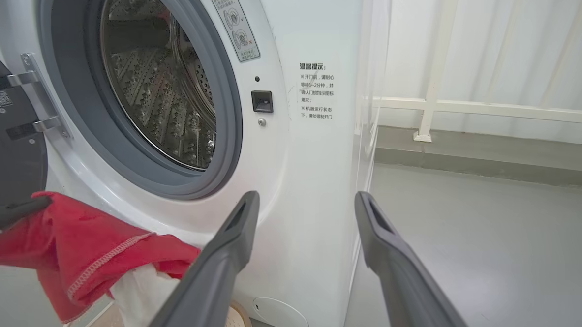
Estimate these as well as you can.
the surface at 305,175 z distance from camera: 23.9 centimetres
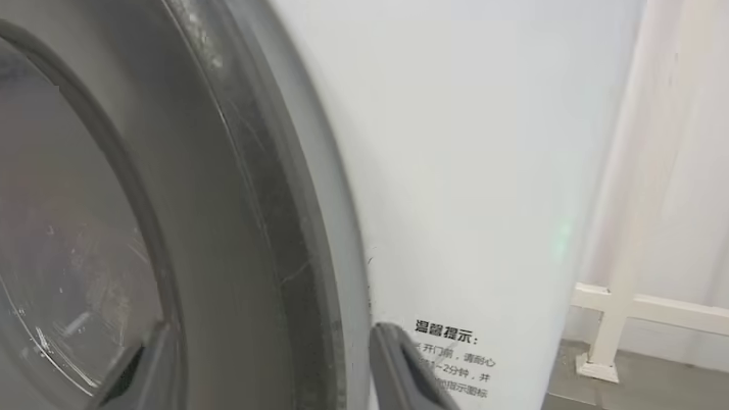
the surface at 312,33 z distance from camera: 17.0 centimetres
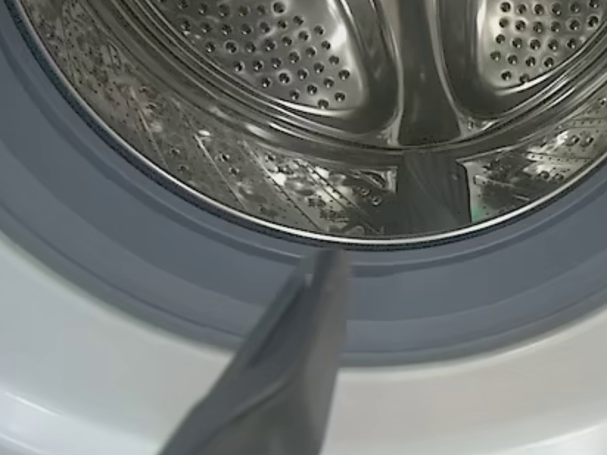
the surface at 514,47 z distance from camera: 54.1 centimetres
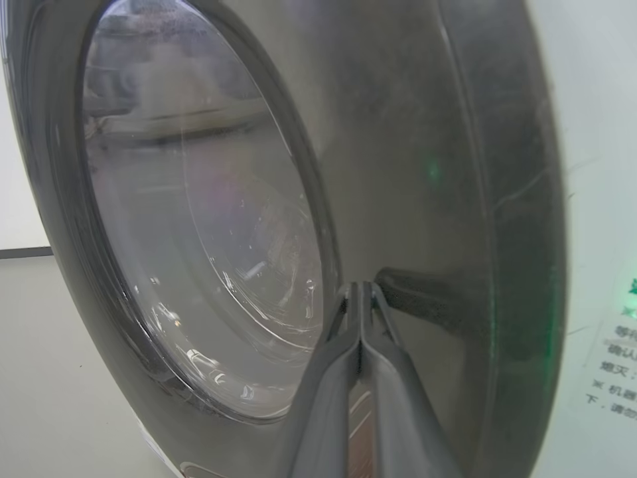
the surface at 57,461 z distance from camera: 57.3 centimetres
